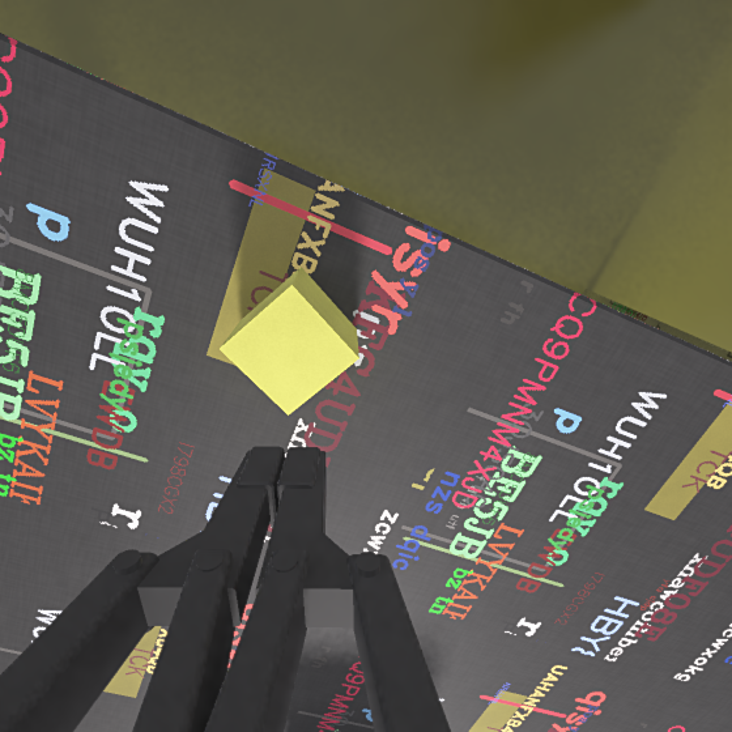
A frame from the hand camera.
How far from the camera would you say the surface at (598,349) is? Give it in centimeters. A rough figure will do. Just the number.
22
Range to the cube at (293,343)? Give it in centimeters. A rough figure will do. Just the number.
17
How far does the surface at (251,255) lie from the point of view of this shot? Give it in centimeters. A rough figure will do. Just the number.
20
